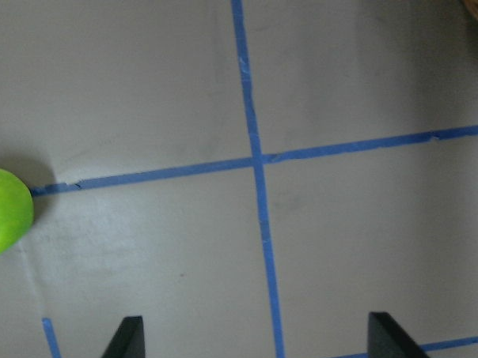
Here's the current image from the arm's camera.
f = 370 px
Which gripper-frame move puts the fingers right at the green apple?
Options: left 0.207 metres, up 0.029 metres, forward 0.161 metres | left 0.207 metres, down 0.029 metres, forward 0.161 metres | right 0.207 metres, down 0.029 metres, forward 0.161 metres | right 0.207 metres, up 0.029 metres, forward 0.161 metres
left 0.207 metres, up 0.029 metres, forward 0.161 metres
